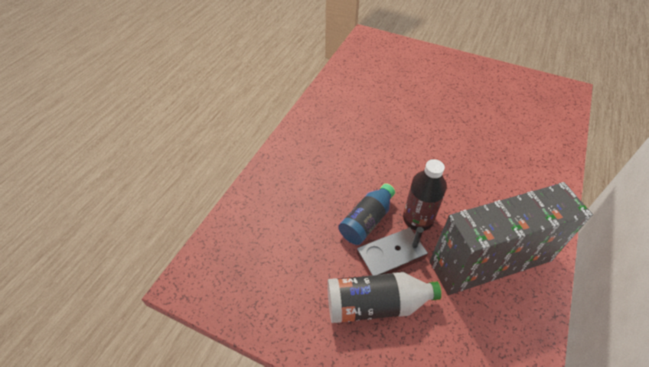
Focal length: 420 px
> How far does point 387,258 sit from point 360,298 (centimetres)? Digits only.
12.3
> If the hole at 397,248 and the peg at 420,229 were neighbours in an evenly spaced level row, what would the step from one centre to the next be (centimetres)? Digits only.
3.3
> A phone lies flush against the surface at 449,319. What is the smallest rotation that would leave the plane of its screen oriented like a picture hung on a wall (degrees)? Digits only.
90
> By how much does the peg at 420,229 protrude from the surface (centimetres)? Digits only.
5.2
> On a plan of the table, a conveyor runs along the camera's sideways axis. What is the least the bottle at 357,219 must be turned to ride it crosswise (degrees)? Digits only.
37
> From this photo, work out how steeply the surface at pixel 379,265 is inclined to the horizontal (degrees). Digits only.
0
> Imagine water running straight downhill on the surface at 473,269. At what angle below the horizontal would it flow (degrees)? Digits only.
90
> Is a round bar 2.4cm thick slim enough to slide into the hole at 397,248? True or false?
False.
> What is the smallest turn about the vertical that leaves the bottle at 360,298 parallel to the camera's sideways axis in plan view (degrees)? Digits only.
6
